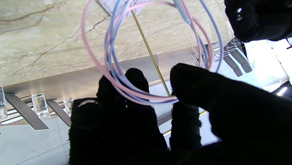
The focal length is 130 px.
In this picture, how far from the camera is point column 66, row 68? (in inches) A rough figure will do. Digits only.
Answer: 16
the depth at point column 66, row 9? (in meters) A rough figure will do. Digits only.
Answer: 0.23
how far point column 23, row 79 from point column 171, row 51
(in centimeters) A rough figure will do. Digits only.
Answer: 60
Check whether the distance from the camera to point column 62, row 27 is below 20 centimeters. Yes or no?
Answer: No.
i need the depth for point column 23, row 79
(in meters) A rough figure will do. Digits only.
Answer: 0.38
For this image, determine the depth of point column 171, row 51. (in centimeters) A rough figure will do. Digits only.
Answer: 68
